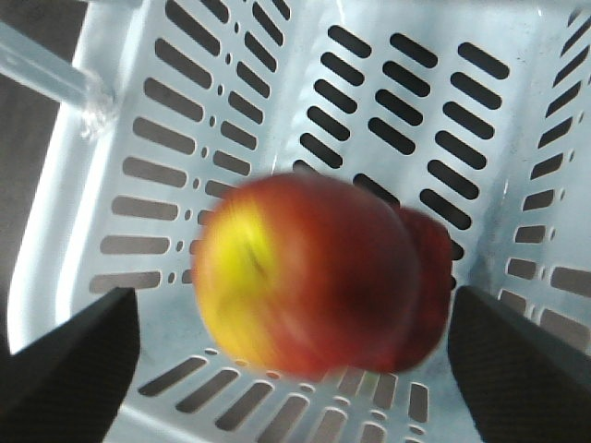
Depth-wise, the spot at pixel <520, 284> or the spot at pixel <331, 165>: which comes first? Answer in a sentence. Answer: Between the spot at pixel <331, 165> and the spot at pixel <520, 284>, the nearer to the camera turns out to be the spot at pixel <520, 284>.
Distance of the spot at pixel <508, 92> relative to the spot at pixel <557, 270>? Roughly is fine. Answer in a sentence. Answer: The spot at pixel <557, 270> and the spot at pixel <508, 92> are 5 inches apart.
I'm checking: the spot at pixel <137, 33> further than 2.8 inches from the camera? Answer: Yes
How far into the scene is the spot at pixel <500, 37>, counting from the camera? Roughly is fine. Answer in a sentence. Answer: The distance between the lens and the spot at pixel <500, 37> is 11 inches.
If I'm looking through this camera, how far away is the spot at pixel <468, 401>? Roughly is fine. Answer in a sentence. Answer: The spot at pixel <468, 401> has a depth from the camera of 4 inches.
